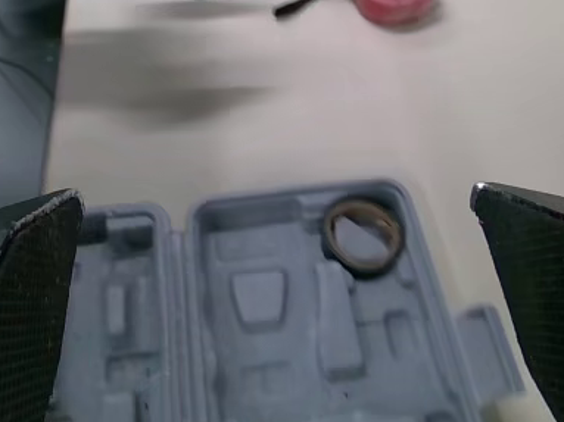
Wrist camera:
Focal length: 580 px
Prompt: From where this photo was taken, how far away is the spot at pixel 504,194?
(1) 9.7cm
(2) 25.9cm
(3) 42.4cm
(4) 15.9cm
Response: 1

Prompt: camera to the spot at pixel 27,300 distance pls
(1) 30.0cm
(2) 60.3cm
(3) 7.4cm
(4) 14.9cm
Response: 3

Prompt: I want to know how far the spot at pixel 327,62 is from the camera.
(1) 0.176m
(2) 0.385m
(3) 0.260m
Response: 2

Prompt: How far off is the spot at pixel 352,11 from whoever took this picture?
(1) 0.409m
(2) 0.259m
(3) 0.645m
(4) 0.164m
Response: 1

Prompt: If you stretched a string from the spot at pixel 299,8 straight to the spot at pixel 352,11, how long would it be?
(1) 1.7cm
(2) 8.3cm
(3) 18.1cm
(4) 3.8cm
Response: 4

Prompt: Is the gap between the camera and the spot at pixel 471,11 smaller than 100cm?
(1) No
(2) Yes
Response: 2

